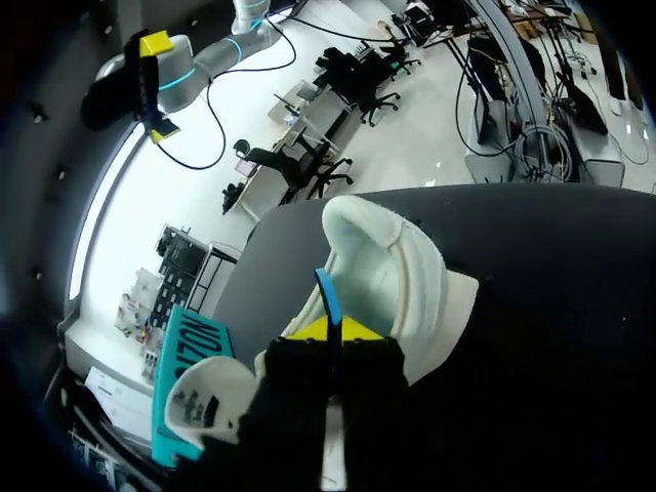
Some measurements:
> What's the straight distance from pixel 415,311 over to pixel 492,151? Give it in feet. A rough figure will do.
3
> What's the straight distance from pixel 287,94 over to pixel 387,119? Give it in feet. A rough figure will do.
6
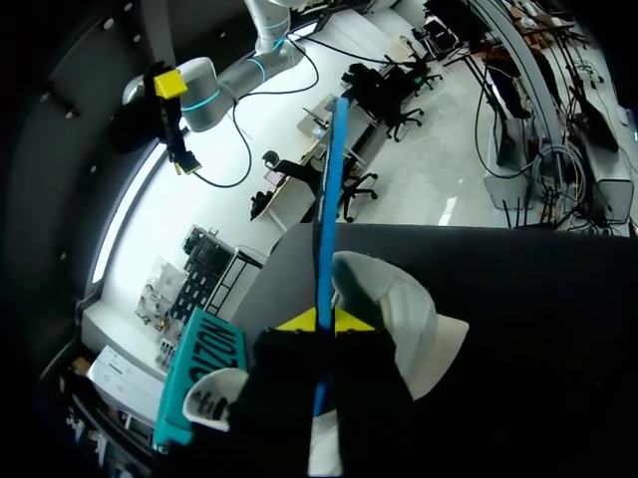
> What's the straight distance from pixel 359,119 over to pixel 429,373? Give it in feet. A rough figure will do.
13
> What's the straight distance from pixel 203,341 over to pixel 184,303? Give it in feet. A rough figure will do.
9
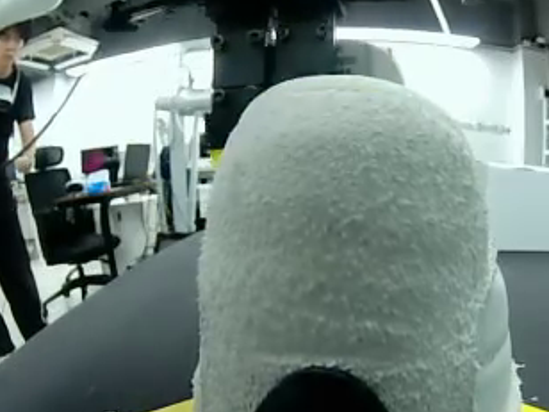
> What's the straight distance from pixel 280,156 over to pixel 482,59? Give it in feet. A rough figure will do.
17
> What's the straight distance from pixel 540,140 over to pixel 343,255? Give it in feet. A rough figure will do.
17
